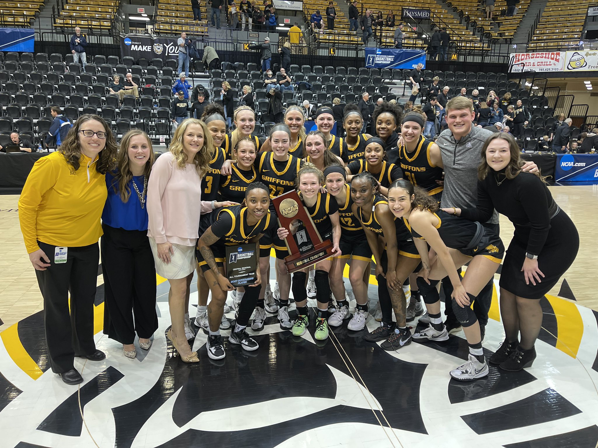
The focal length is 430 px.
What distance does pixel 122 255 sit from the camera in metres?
2.88

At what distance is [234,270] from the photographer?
302 centimetres

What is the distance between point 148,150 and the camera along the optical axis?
2781mm

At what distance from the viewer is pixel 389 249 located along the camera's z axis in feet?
10.4

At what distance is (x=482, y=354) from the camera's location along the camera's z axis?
2885 millimetres

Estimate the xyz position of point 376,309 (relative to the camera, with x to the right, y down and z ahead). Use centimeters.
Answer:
(69, 76, 378)

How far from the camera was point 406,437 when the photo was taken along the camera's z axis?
7.70 ft

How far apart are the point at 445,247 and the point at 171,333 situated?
2068mm

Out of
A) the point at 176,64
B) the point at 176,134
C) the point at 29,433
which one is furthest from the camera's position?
the point at 176,64

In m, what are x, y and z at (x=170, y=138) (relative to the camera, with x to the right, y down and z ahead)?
(-2.99, -1.99, 9.89)

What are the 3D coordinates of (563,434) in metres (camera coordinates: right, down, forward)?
(1.48, 1.18, 2.38)

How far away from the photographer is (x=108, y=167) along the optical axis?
2791mm

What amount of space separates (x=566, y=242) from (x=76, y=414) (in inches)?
126

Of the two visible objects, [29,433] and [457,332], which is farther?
[457,332]

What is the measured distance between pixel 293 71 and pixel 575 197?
857cm

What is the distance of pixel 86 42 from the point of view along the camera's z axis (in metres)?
12.1

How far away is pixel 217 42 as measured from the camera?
568 inches

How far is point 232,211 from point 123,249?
2.54ft

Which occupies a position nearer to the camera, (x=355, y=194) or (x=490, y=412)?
(x=490, y=412)

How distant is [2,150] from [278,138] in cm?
794

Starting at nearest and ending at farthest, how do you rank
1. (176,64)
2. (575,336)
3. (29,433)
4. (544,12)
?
(29,433)
(575,336)
(176,64)
(544,12)

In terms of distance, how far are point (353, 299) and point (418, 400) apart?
153cm
